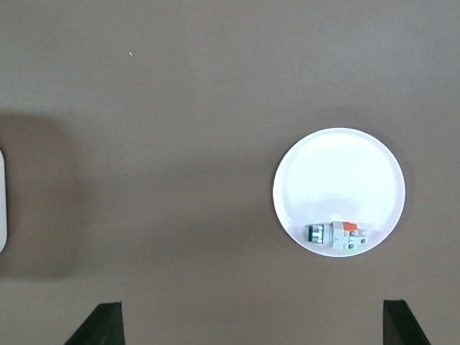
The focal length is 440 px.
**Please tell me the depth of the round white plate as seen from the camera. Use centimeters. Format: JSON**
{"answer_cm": 63.1}

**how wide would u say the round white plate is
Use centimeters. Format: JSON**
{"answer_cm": 18.5}

